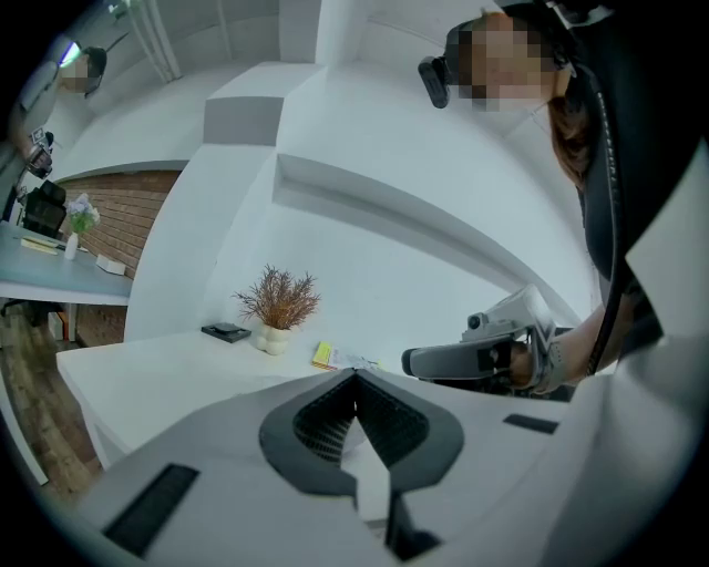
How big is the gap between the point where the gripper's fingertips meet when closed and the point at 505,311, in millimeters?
164

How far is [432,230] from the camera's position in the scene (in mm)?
811

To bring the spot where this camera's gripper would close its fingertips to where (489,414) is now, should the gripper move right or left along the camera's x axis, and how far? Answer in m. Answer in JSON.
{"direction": "right", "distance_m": 0.041}

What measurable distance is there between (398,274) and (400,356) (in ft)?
1.242

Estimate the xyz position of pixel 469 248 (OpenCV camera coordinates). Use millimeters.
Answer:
(667, -210, 846)

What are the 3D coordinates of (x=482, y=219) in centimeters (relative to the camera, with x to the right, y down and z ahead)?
(65.3, -33.1, 69.6)

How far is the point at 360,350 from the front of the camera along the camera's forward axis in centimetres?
69.2

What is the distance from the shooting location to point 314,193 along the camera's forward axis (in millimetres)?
727

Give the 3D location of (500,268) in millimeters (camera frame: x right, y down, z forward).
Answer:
(951, -106, 882)

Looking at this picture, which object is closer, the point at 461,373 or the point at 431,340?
the point at 461,373

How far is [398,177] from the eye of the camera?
24.84 inches

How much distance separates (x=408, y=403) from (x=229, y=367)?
0.397 m

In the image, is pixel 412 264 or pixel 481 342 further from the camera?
pixel 412 264

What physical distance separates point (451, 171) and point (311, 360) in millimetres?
1071

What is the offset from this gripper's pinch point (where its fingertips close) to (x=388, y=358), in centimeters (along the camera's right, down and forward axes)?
(14.6, 27.8, 59.7)

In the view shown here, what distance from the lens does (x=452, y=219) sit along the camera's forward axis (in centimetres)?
69.4

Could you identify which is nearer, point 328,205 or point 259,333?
point 259,333

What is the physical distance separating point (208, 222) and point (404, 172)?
2.629 ft

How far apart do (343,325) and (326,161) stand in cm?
68.9

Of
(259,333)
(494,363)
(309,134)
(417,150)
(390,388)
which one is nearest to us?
(390,388)

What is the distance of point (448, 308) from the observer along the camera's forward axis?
783 millimetres

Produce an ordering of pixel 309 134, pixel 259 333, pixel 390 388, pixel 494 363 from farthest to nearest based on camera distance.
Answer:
1. pixel 309 134
2. pixel 259 333
3. pixel 494 363
4. pixel 390 388

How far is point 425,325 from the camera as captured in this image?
2.470 ft

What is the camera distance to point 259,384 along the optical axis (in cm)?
28.2

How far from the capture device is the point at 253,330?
59.6 cm

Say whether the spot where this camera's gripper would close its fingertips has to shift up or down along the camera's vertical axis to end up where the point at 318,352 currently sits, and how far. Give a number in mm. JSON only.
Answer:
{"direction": "down", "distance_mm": 188}

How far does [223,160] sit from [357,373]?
0.876 meters
